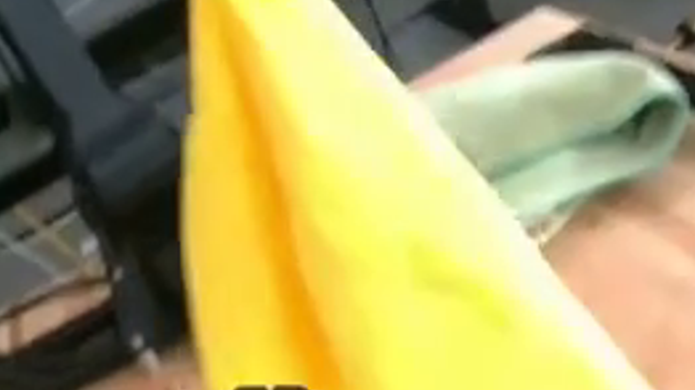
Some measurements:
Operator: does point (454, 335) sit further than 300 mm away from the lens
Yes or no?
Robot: no
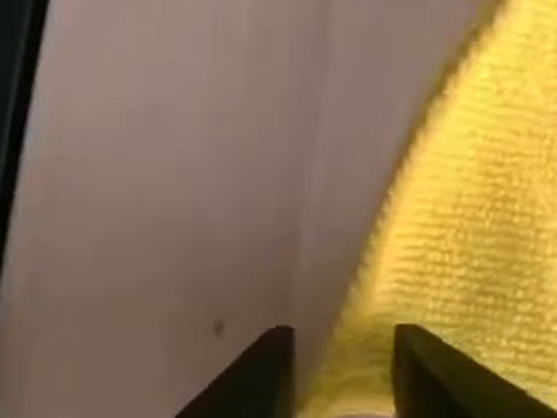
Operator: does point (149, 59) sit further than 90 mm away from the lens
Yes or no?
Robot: yes
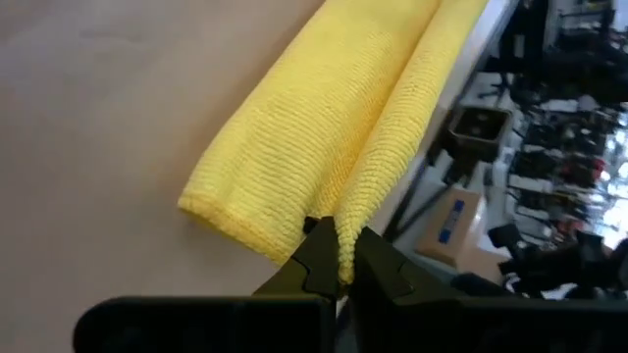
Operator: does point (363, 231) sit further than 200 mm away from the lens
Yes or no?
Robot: no
